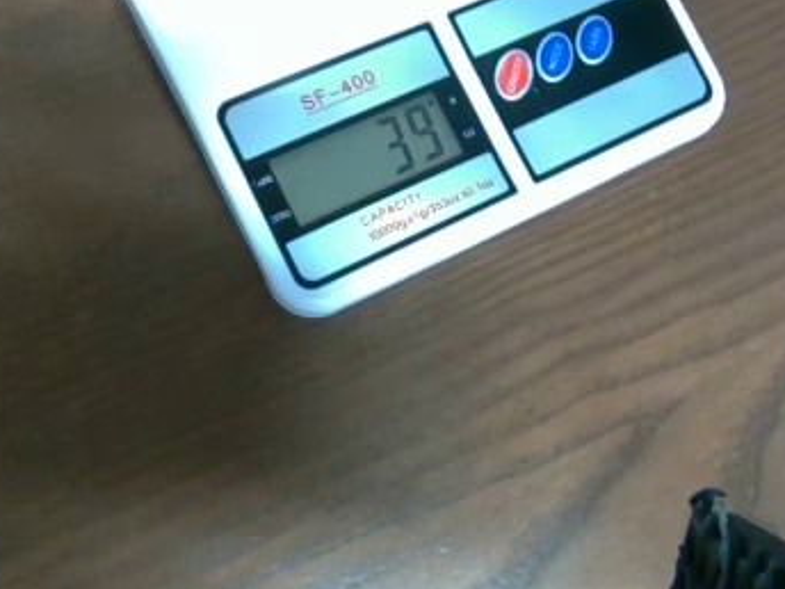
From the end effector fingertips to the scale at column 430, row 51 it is 6.1 in.
